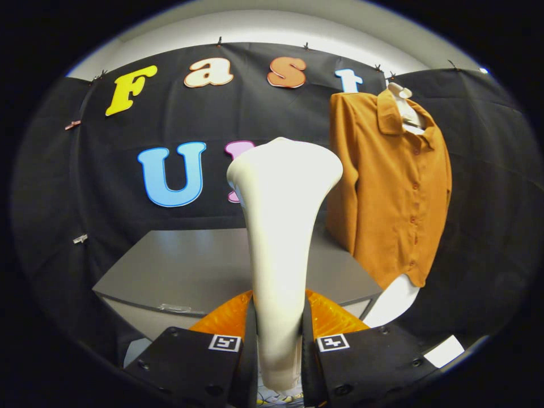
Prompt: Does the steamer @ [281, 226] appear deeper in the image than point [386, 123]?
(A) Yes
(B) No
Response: (B) No

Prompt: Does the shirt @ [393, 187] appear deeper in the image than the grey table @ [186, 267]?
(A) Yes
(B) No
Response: (A) Yes

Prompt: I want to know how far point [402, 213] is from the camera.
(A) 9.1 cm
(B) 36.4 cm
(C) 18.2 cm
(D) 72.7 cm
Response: (B) 36.4 cm

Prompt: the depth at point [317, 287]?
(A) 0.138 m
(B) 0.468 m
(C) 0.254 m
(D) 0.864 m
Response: (C) 0.254 m

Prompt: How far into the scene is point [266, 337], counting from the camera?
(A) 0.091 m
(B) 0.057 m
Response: (A) 0.091 m

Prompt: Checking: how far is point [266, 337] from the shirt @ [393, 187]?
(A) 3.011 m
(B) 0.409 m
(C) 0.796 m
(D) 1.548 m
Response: (B) 0.409 m

